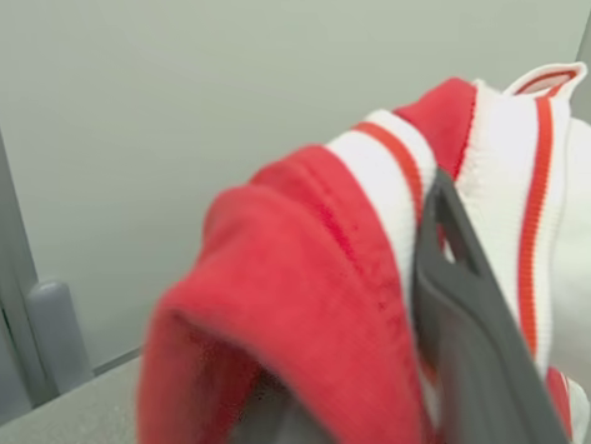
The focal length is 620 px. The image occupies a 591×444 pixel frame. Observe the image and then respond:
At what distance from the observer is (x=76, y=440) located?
38.8cm

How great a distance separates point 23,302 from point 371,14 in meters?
0.499

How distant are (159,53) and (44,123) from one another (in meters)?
0.121

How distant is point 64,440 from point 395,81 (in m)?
0.601

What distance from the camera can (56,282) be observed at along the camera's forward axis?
2.235 feet

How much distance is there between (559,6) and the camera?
95.0 cm

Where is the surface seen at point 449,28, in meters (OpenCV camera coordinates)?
(0.215, -0.273, 0.819)

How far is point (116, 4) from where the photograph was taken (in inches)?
21.59

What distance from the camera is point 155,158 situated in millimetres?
666

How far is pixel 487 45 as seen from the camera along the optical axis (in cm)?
89.4

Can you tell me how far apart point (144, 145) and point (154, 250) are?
0.143m

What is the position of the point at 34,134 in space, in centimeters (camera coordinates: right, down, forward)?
(-23.4, -8.1, 57.9)

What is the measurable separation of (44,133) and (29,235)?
113mm

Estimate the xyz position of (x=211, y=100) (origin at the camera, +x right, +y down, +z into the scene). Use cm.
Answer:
(-8.9, -13.2, 66.5)

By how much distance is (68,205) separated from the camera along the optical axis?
2.106 ft

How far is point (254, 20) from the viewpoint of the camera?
0.637m

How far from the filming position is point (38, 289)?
0.674 m
